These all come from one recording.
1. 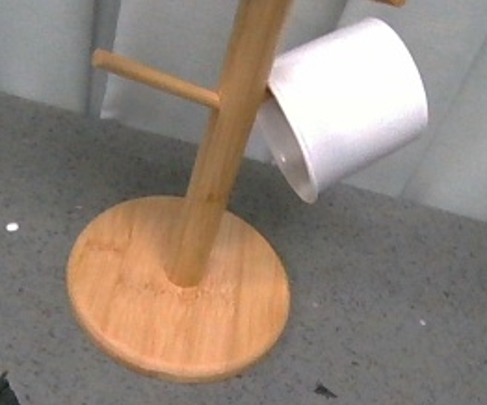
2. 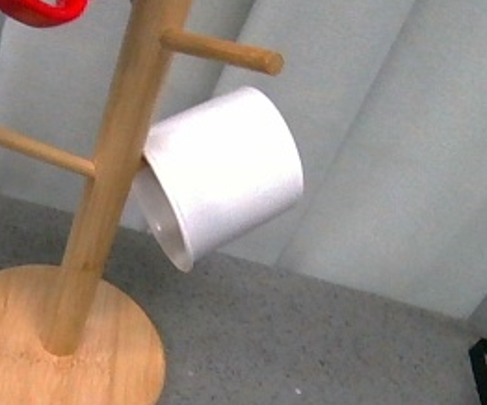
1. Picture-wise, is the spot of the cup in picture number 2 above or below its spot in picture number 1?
Below
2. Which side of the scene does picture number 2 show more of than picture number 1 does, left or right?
Right
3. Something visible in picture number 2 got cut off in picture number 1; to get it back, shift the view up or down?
Up
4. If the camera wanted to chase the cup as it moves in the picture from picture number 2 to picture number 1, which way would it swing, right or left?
Right
